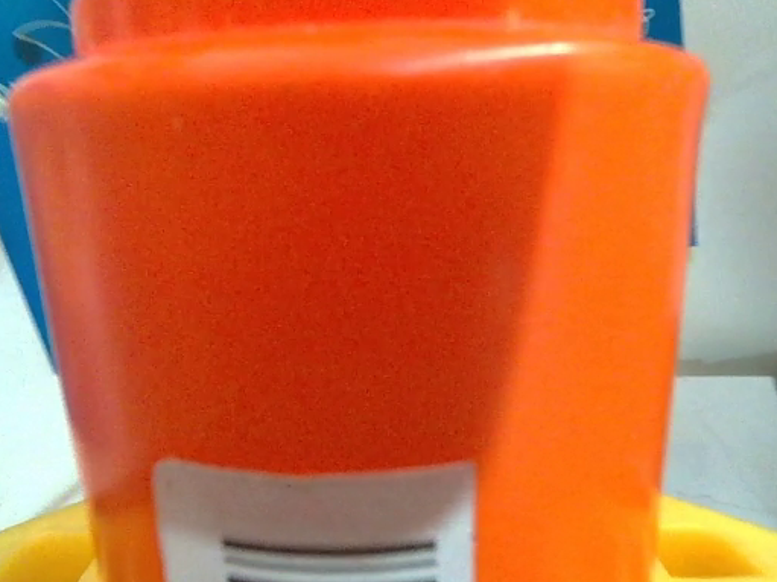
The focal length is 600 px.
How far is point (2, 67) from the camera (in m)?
0.65
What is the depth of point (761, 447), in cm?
50.3
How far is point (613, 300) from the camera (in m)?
0.05
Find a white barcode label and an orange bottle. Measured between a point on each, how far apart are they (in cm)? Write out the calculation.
White barcode label: at (361, 558), depth: about 4.9 cm
Orange bottle: at (358, 164), depth: about 4.2 cm
Gap in the image plane: about 3.1 cm
Depth gap = 4.9 - 4.2 = 0.7 cm
Straight-line distance = sqrt(gap in the image plane^2 + depth gap^2) = sqrt(3.1^2 + 0.7^2) = 3.2 cm
